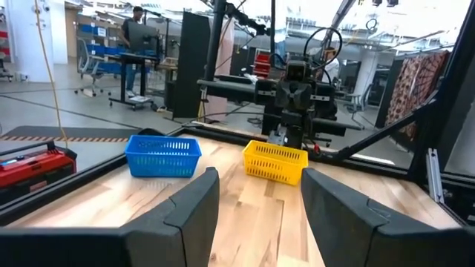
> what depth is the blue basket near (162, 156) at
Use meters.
Somewhere near 0.481 m.
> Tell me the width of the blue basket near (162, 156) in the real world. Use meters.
It measures about 0.139 m.
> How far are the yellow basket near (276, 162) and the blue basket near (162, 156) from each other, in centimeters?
~24.8 cm
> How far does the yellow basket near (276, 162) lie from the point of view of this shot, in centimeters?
The depth is 54.6 cm.
